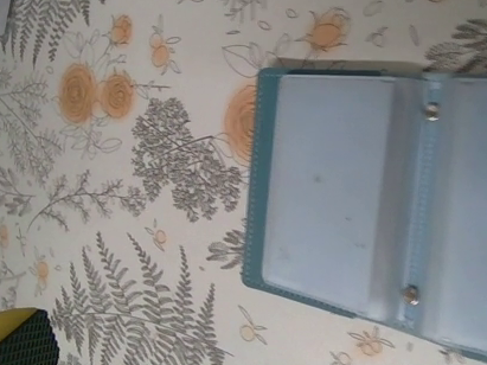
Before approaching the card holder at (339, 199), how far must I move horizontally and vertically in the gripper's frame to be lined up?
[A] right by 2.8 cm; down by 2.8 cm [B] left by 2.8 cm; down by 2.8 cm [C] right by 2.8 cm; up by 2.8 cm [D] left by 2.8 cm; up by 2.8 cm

[A] right by 2.8 cm; down by 2.8 cm

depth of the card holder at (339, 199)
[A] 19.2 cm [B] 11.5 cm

[A] 19.2 cm

